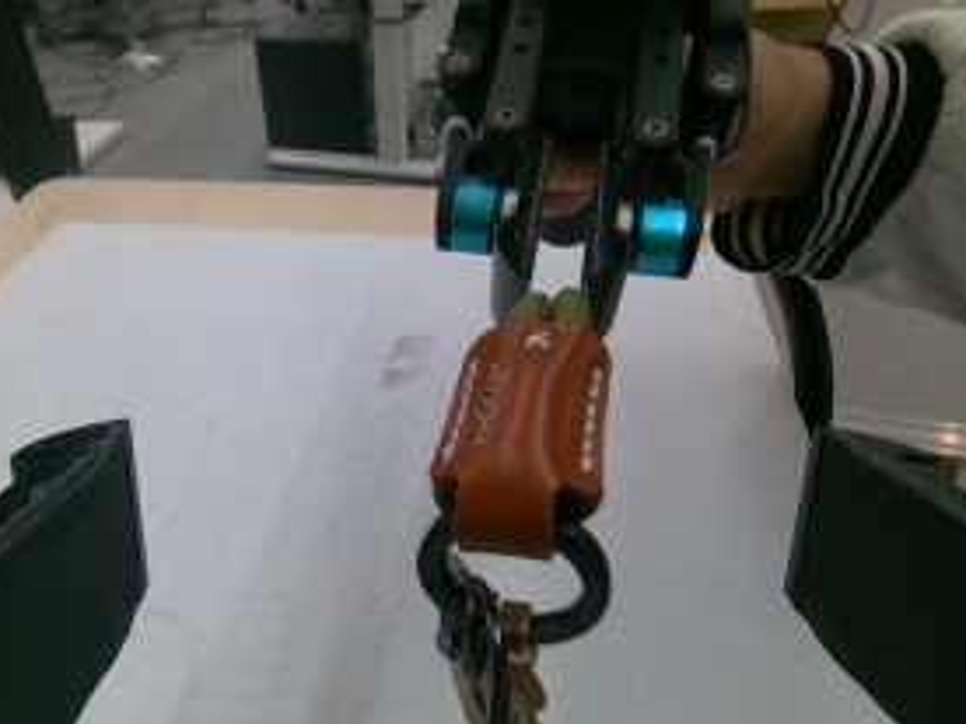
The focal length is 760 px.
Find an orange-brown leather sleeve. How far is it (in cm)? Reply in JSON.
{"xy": [523, 428], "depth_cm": 10.2}
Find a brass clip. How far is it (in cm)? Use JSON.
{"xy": [505, 711], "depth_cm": 10.7}
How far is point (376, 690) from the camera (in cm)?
28.8
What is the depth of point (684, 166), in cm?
16.8
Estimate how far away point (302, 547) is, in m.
0.340
